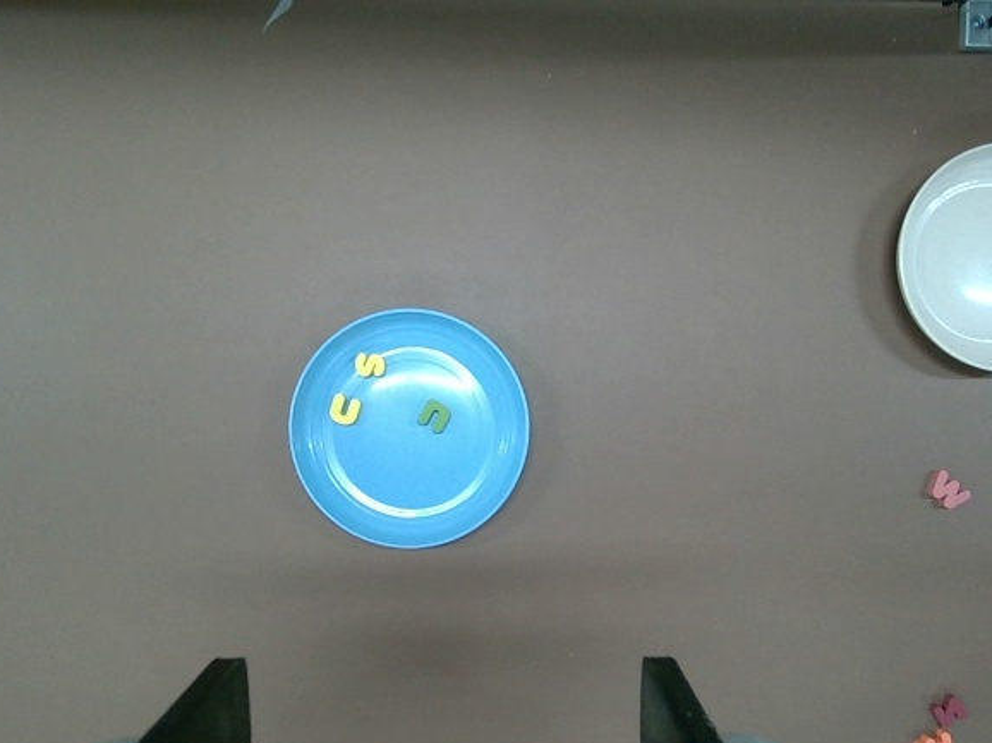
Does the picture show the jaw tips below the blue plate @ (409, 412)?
Yes.
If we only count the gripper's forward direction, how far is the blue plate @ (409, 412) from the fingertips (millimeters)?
The forward distance from the fingertips along the tool axis to the blue plate @ (409, 412) is 406 mm.
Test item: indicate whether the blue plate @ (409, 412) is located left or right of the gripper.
To reach the blue plate @ (409, 412), the hand has to go left.
